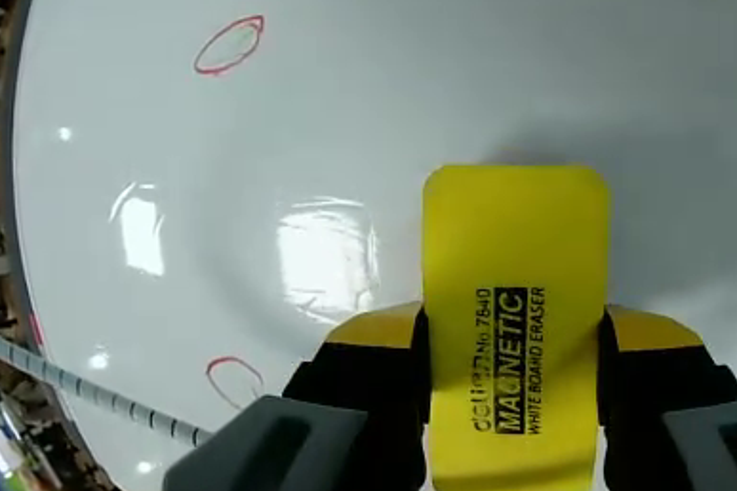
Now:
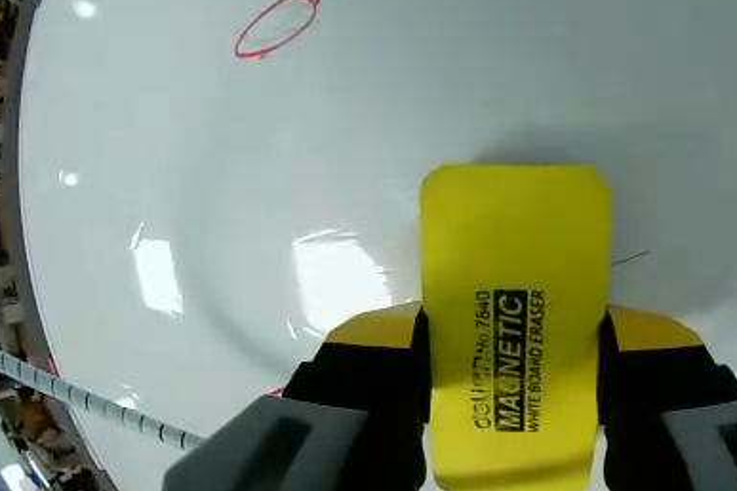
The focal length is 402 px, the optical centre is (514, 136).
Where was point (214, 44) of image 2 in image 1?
[222, 21]
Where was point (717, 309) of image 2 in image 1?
hidden
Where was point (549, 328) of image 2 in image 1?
moved
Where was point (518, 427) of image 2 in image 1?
moved
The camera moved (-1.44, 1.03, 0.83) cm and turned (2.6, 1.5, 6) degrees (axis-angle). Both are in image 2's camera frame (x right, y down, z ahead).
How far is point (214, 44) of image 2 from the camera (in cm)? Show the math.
In image 1: (222, 21)
Lens distortion: too large to triangulate
Depth: about 13.5 cm
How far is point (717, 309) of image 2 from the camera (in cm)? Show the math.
In image 1: hidden, so can't triangulate
Depth: about 11.8 cm
